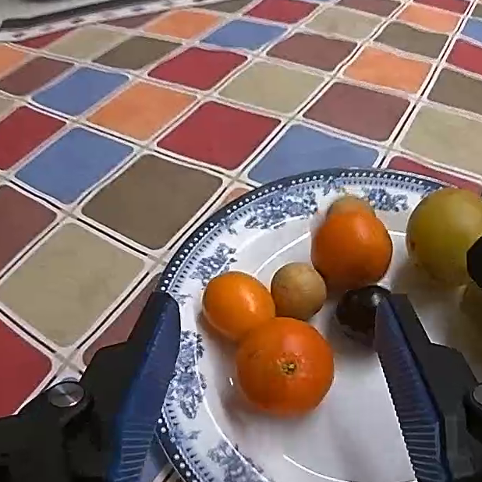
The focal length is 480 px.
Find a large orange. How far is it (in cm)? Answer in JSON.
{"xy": [285, 362], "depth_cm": 17.3}
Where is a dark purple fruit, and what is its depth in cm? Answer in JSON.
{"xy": [359, 306], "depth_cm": 20.8}
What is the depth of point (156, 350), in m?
0.100
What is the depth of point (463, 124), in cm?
35.2
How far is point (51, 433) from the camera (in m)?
0.068
